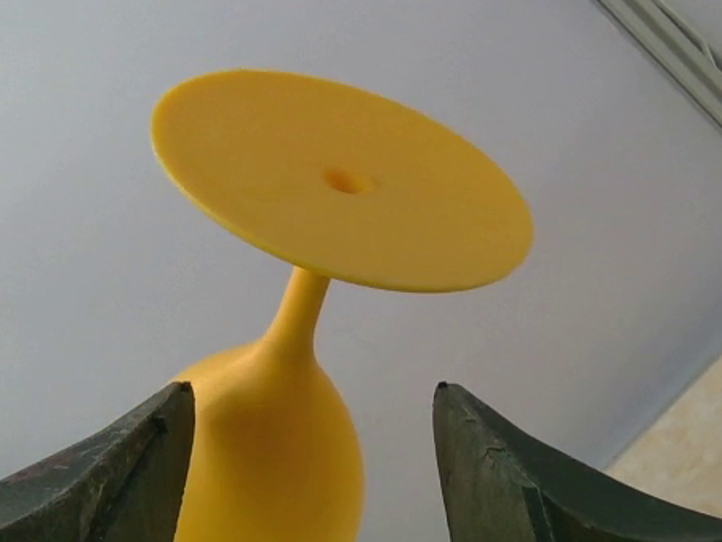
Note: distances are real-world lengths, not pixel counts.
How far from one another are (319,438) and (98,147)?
594mm

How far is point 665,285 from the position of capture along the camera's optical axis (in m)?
0.75

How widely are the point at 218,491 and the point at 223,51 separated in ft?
1.93

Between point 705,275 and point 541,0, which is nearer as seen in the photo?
point 541,0

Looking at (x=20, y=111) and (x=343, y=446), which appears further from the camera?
(x=20, y=111)

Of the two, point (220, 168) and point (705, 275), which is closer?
point (220, 168)

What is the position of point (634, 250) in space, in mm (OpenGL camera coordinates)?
(316, 23, -740)

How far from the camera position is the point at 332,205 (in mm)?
109

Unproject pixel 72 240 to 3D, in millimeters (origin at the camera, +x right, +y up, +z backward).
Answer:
(-316, 33, -675)

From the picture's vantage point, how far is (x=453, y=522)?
126mm

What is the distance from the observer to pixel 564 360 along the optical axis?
761 millimetres

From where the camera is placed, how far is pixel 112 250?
2.235 feet

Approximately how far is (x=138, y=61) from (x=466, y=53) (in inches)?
13.44

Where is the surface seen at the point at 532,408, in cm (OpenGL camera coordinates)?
(20.9, -16.9, -77.0)

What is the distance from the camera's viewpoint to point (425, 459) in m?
0.77

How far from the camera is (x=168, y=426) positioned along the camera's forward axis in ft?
0.39

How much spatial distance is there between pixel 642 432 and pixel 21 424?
727 mm

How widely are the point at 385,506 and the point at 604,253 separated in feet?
1.33

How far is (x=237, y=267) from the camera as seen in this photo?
0.70 metres

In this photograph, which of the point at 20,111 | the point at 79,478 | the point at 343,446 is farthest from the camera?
the point at 20,111

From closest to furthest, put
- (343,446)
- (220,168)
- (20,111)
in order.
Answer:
(220,168) < (343,446) < (20,111)

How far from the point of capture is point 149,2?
63.4cm

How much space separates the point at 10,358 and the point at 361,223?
0.72m
